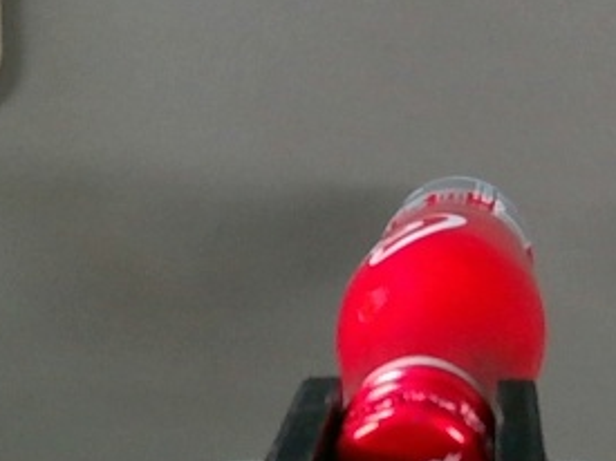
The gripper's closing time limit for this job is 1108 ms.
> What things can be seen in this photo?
A red bottle with a red cap, dark gripper fingers, a plain grey surface, and a sliver of a pale object at the edge are in view.
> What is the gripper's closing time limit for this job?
The closing time limit is 1108 ms.
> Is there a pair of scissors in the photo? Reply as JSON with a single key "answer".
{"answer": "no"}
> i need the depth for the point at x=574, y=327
About 18.1 inches.
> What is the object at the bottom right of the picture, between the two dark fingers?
It is a bottle with a shiny cap.
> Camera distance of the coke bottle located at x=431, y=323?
About 6.9 inches.
